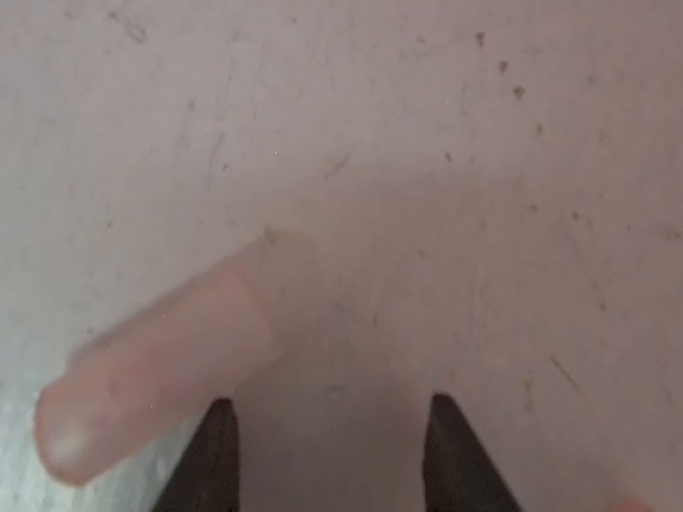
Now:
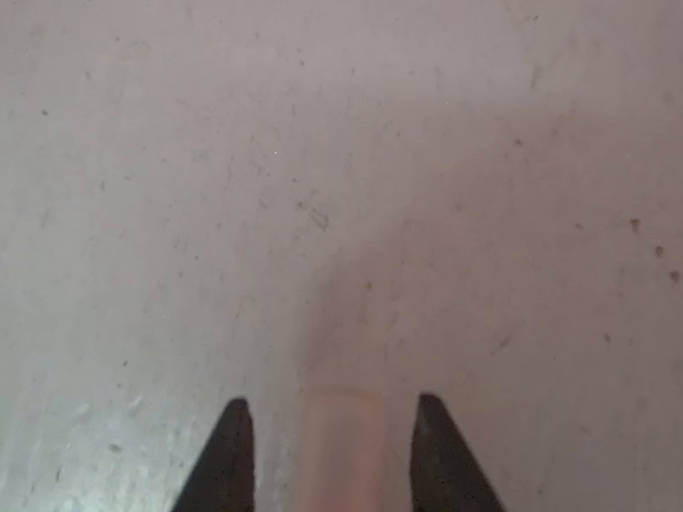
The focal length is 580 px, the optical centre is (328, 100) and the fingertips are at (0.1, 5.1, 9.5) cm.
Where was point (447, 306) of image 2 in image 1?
[279, 125]
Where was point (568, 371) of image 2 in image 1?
[408, 192]
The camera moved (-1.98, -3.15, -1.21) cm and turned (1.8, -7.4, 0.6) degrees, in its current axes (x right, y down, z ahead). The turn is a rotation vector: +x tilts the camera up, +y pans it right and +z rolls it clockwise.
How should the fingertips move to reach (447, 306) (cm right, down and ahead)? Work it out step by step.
In image 1: (279, 125)
Lens distortion: small
Without the rotation = (279, 125) rotated by (-1.8, 7.4, -0.6) degrees = (354, 143)
Parallax in y = 143 - 306 = -163 px
Pixels from centre = 143 - 100 = 43 px
Depth = (focal length · move down - pixels from centre · move ahead) / parallax = (580 · (-3.15) - 43 · (-1.21)) / (-163) = (-1827 - (-52.03)) / (-163) = -1774.97 / (-163) = 10.9 cm
Right of the camera ≈ 2.2 cm
Down from the camera ≈ 3.6 cm
From the fingertips = (right, down, depth) - fingertips = (2.2, 3.6, 10.9) - (0.1, 5.1, 9.5) = (2.1, -1.5, 1.4) cm
Between the fingers? no
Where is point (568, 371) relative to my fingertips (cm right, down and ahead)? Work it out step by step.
In image 1: (408, 192)
Lens distortion: small
Without the rotation = (408, 192) rotated by (-1.8, 7.4, -0.6) degrees = (488, 212)
Parallax in y = 212 - 371 = -159 px
Pixels from centre = 212 - 100 = 112 px
Depth = (focal length · move down - pixels from centre · move ahead) / parallax = (580 · (-3.15) - 112 · (-1.21)) / (-159) = (-1827 - (-135.52)) / (-159) = -1691.48 / (-159) = 10.6 cm
Right of the camera ≈ 4.4 cm
Down from the camera ≈ 4.6 cm
From the fingertips = (right, down, depth) - fingertips = (4.4, 4.6, 10.6) - (0.1, 5.1, 9.5) = (4.3, -0.5, 1.1) cm
Between the fingers? maybe
